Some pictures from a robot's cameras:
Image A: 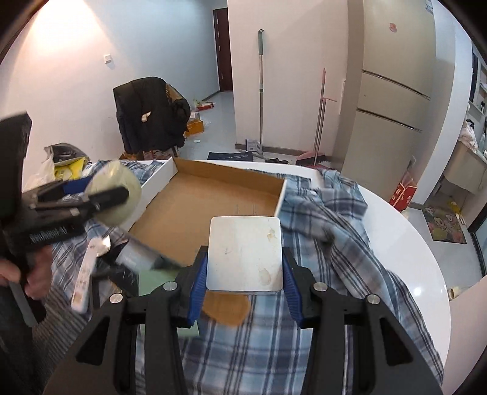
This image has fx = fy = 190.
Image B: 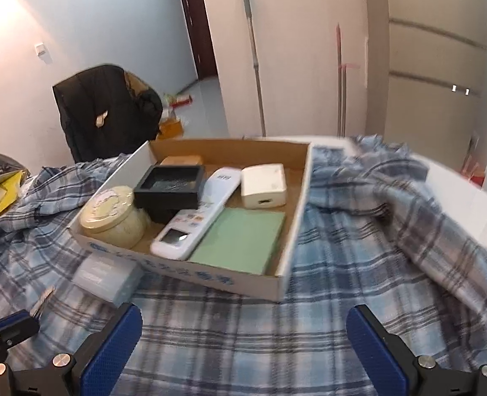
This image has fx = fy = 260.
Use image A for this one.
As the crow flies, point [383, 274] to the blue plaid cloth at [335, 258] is 2.9 in.
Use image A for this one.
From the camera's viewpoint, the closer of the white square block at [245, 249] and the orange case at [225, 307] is the white square block.
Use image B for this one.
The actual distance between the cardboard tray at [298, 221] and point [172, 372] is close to 6.0 in.
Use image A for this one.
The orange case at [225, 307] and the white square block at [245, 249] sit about 5.1 in from each other.
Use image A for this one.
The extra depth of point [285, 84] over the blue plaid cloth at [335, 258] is 41.0 in.
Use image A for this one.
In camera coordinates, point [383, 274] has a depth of 6.7 in.
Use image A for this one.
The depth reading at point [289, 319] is 7.5 in.
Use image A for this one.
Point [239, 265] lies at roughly 4.1 in from the camera.
